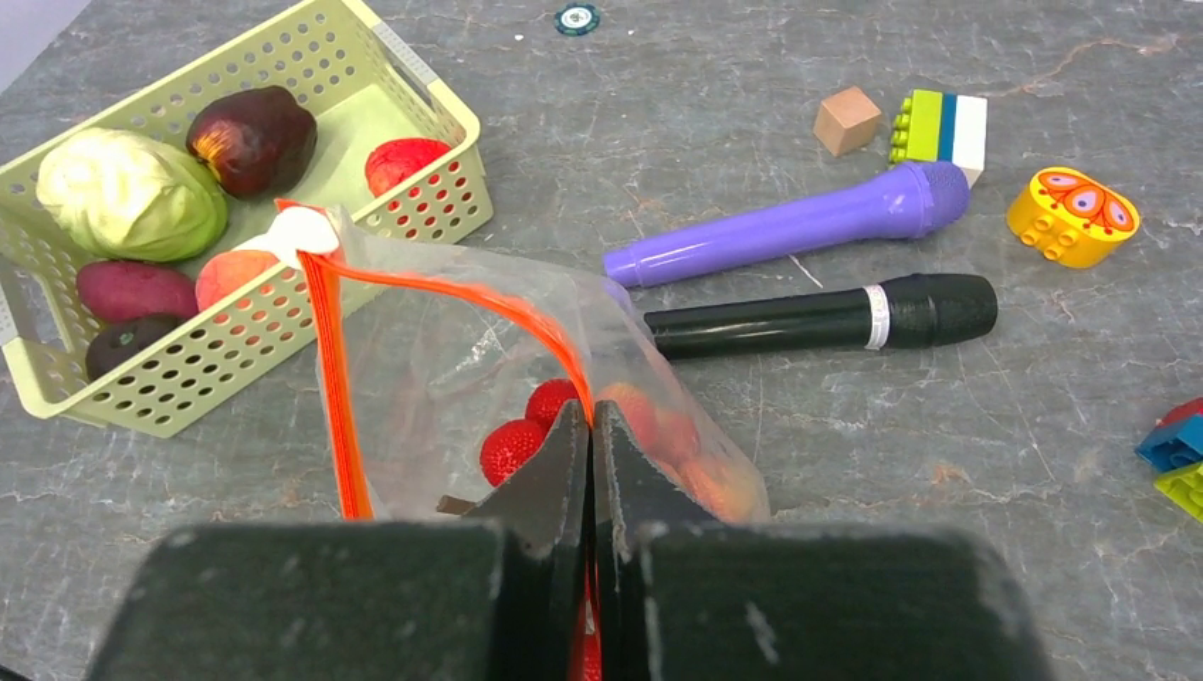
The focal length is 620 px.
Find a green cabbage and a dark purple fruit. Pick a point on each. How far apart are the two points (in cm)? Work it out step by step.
Green cabbage: pixel (131, 197), depth ~ 37.9 cm
Dark purple fruit: pixel (135, 334), depth ~ 36.4 cm
Gap across the image ~ 8.7 cm
Depth gap = 37.9 - 36.4 = 1.5 cm
Straight-line distance = sqrt(gap across the image**2 + depth gap**2) = sqrt(8.7**2 + 1.5**2) = 8.8 cm
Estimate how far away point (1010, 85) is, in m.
0.460
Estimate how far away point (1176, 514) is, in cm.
32.4
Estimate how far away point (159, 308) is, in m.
0.395
